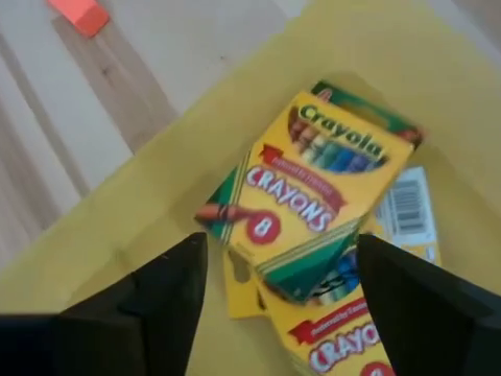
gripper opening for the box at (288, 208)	94 millimeters.
